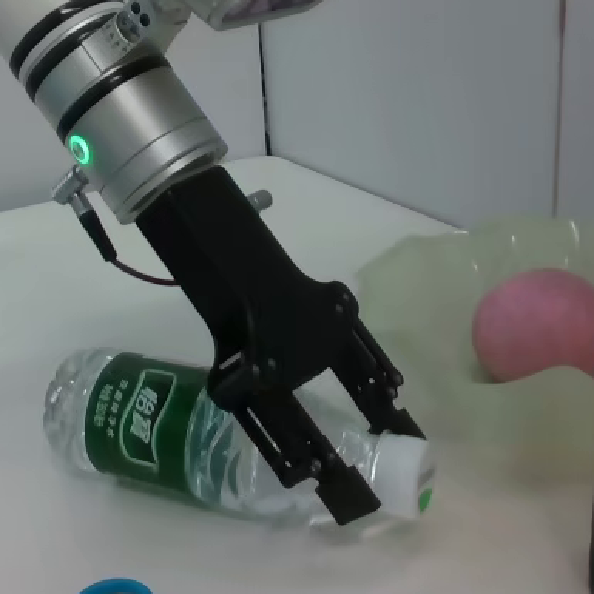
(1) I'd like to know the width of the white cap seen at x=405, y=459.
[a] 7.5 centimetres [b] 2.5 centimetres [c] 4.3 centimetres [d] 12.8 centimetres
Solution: [b] 2.5 centimetres
